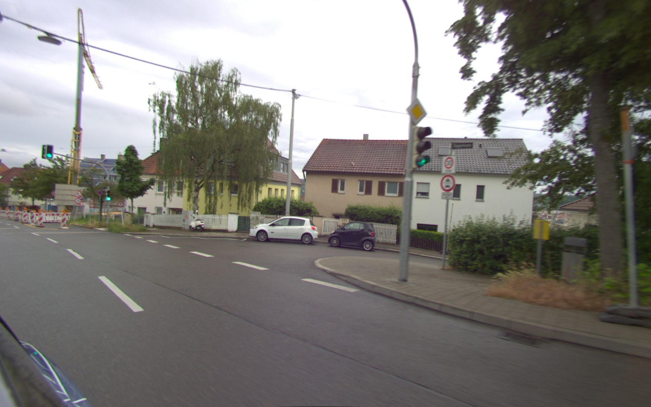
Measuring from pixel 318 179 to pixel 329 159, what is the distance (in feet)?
6.16

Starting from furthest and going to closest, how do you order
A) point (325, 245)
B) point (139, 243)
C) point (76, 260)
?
point (325, 245) > point (139, 243) > point (76, 260)

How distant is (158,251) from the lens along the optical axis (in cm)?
1138

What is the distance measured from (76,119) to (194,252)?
4217cm

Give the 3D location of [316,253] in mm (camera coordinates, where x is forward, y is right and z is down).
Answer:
(13372, -158, 1972)

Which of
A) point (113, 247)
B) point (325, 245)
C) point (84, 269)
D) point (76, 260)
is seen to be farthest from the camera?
point (325, 245)

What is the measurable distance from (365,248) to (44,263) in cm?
1401

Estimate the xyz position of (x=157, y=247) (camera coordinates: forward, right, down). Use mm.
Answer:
(12249, -5885, 1602)

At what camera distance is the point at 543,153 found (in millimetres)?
12189

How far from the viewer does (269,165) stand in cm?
2516

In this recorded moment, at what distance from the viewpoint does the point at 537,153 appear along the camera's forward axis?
40.3 ft

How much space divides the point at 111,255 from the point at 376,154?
21200 millimetres

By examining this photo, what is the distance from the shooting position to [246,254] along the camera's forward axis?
1130 centimetres

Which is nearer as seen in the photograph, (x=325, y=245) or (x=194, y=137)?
(x=325, y=245)

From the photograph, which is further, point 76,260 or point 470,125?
point 470,125

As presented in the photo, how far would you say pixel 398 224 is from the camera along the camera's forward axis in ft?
71.6

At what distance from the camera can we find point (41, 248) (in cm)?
1108

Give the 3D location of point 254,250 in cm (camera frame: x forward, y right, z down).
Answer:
(1283, -251, 178)

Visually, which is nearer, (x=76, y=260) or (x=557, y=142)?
(x=76, y=260)

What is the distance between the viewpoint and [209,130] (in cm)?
2392

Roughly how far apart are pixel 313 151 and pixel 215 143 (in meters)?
8.98

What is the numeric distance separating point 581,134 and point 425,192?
16547mm

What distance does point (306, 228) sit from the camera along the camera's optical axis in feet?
63.0
